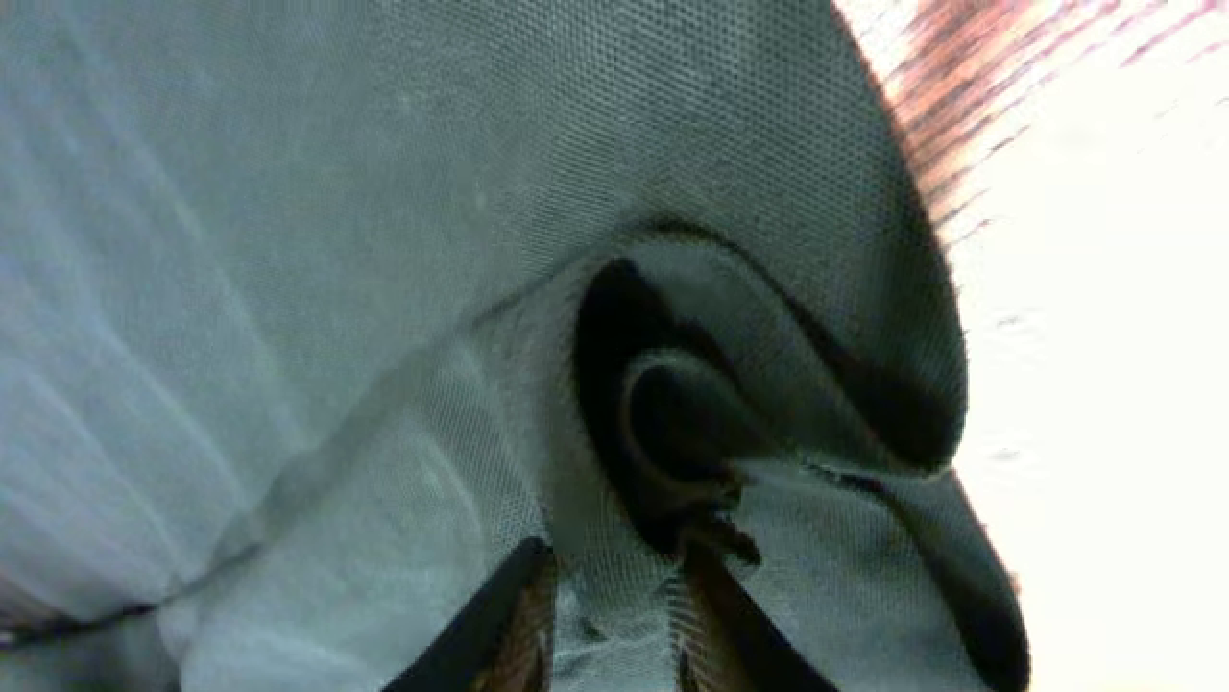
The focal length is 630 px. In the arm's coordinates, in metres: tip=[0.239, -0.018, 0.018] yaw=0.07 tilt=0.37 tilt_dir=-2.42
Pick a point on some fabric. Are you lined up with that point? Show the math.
Fabric: pixel (381, 218)
Where the gripper would land: (607, 572)
Gap right in the image ≈ -0.049 m
Gap up in the image ≈ 0.039 m
Image right, in the arm's axes = (cos(yaw), sin(yaw)) = (cos(0.07), sin(0.07)) = (0.998, 0.070)
Image up, in the arm's axes = (-sin(yaw), cos(yaw)) = (-0.070, 0.998)
Move = gap right × image right + gap up × image up = -0.049 × (0.998, 0.070) + 0.039 × (-0.070, 0.998) = (-0.052, 0.035) m
Target = tip + move = (0.239, -0.018) + (-0.052, 0.035) = (0.187, 0.017) m
Distance to move = √((-0.052)² + 0.035²) = 0.063 m
Lined up (within 0.02 m)? 0.063 ≥ 0.02, so no
